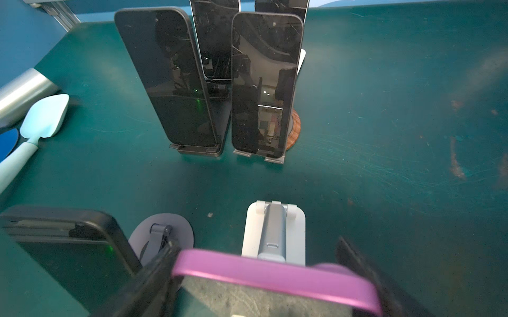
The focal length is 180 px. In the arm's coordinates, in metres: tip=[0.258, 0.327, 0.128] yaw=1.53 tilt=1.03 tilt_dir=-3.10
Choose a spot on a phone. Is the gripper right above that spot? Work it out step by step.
Phone: pixel (274, 276)
Spot straight below the gripper: (261, 253)
Offset right in the image: about 0.011 m
Offset up in the image: about -0.010 m
Image right, in the arm's axes = (cos(yaw), sin(yaw)) = (cos(1.53), sin(1.53)) = (0.041, 0.999)
Image up, in the arm's axes = (-sin(yaw), cos(yaw)) = (-0.999, 0.041)
Move = offset right * image right + offset up * image up = 0.011 * (0.041, 0.999) + (-0.010) * (-0.999, 0.041) = (0.010, 0.011) m
Goal = tip + move = (0.258, 0.327) + (0.010, 0.011) = (0.268, 0.338) m
Length of the move = sqrt(0.010^2 + 0.011^2) = 0.015 m
Lined up (within 0.02 m)? 0.015 < 0.02, so yes
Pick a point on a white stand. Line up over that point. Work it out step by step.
White stand: pixel (274, 227)
Spot straight below the gripper: (261, 253)
Offset right in the image: about 0.011 m
Offset up in the image: about 0.019 m
Image right, in the arm's axes = (cos(yaw), sin(yaw)) = (cos(1.53), sin(1.53)) = (0.041, 0.999)
Image up, in the arm's axes = (-sin(yaw), cos(yaw)) = (-0.999, 0.041)
Move = offset right * image right + offset up * image up = 0.011 * (0.041, 0.999) + 0.019 * (-0.999, 0.041) = (-0.019, 0.012) m
Goal = tip + move = (0.258, 0.327) + (-0.019, 0.012) = (0.239, 0.339) m
Length of the move = sqrt((-0.019)^2 + 0.012^2) = 0.022 m
Lined up already (within 0.02 m)? 0.022 >= 0.02, so no
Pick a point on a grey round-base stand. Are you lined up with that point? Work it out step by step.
Grey round-base stand: pixel (162, 233)
Spot straight below the gripper: (261, 253)
Offset right in the image: about -0.117 m
Offset up in the image: about 0.022 m
Image right, in the arm's axes = (cos(yaw), sin(yaw)) = (cos(1.53), sin(1.53)) = (0.041, 0.999)
Image up, in the arm's axes = (-sin(yaw), cos(yaw)) = (-0.999, 0.041)
Move = offset right * image right + offset up * image up = -0.117 * (0.041, 0.999) + 0.022 * (-0.999, 0.041) = (-0.027, -0.116) m
Goal = tip + move = (0.258, 0.327) + (-0.027, -0.116) = (0.231, 0.211) m
Length of the move = sqrt((-0.027)^2 + (-0.116)^2) = 0.119 m
Lined up (within 0.02 m)? 0.119 >= 0.02, so no
